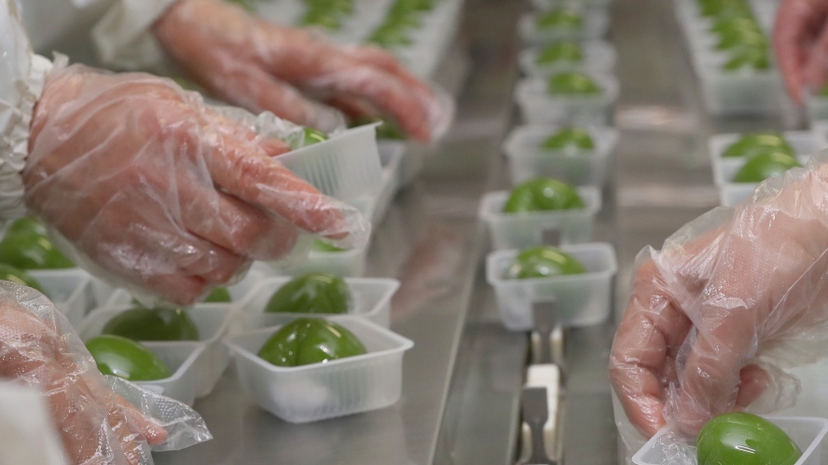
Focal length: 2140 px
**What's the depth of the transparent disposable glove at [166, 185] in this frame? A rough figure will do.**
38 in

